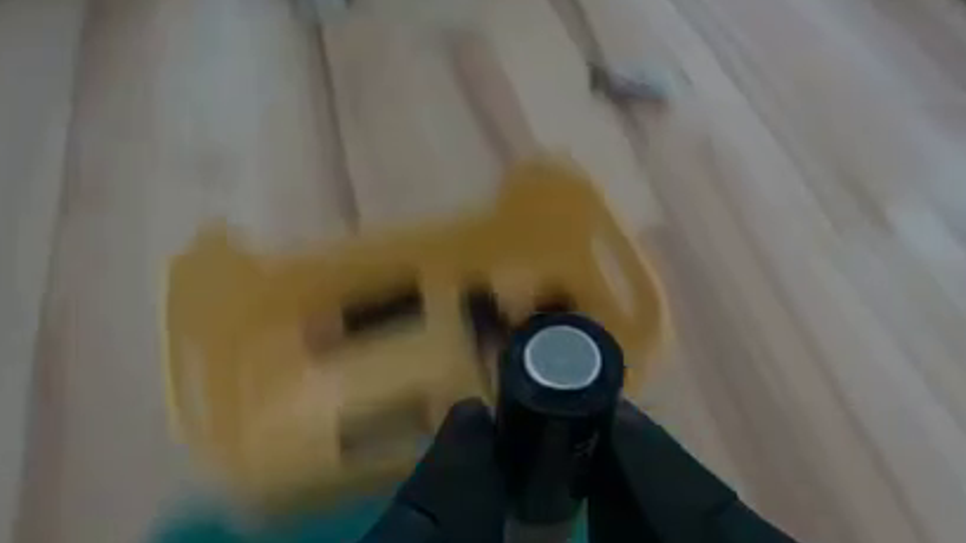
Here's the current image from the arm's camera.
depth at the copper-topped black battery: 3.3 inches.
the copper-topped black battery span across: 0.5 inches.
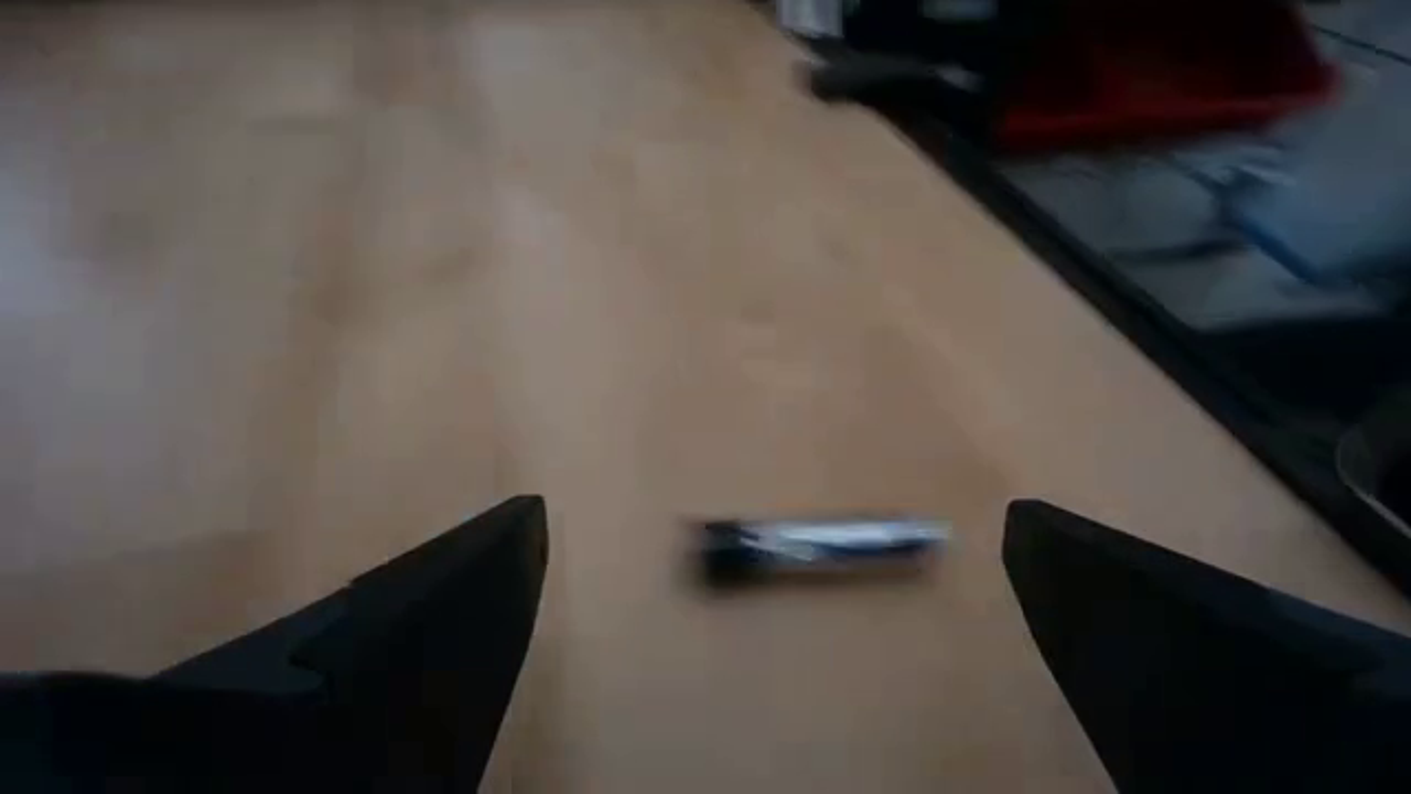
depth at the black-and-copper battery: 5.0 inches.
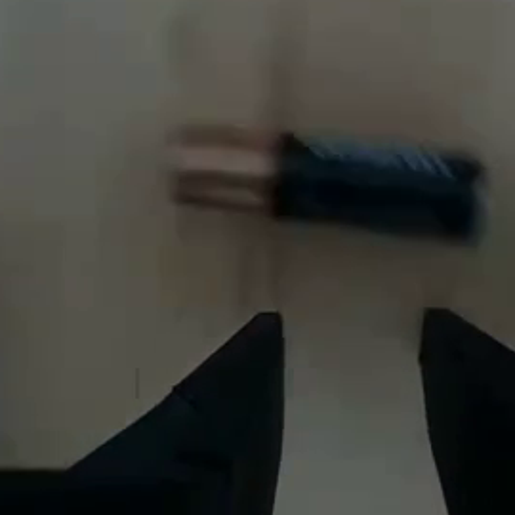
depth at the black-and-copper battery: 4.0 inches.
